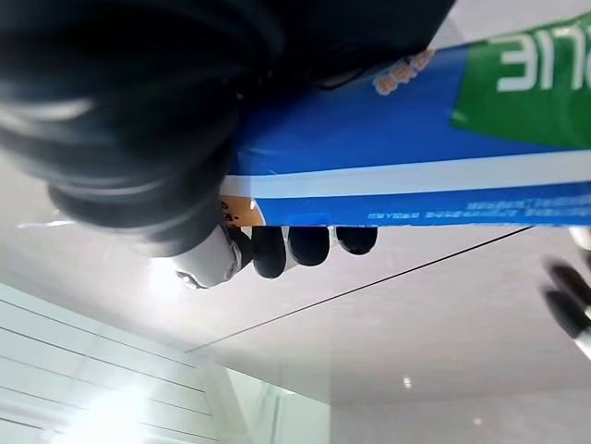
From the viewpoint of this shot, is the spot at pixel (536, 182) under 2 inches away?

No.

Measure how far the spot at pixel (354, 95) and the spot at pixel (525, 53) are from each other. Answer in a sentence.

It comes to 1.4 inches.

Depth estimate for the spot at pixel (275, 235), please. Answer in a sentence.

Its depth is about 5.3 inches.

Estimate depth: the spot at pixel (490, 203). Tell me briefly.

Looks like 3.2 inches.

